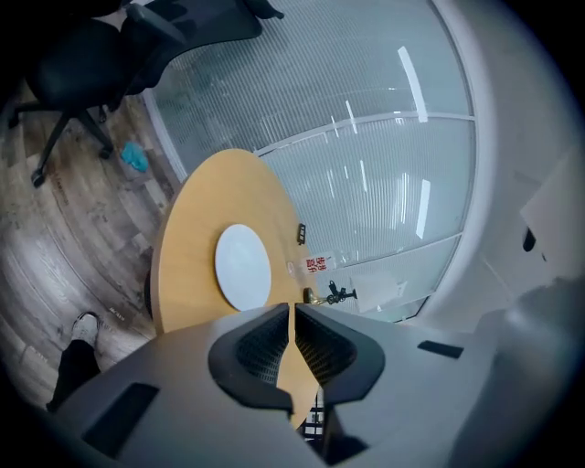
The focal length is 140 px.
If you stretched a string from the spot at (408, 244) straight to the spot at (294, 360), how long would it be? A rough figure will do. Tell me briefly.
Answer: Around 129 centimetres, point to point.
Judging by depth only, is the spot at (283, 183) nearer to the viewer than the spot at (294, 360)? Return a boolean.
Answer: False
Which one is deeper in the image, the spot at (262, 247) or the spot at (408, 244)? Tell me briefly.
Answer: I'd go with the spot at (408, 244).
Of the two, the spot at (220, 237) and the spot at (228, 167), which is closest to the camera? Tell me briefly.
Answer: The spot at (220, 237) is nearer the lens.
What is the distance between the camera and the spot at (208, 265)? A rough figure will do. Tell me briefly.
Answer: The depth is 17 centimetres.
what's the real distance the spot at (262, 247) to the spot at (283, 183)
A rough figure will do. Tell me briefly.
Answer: Roughly 65 centimetres in a straight line.
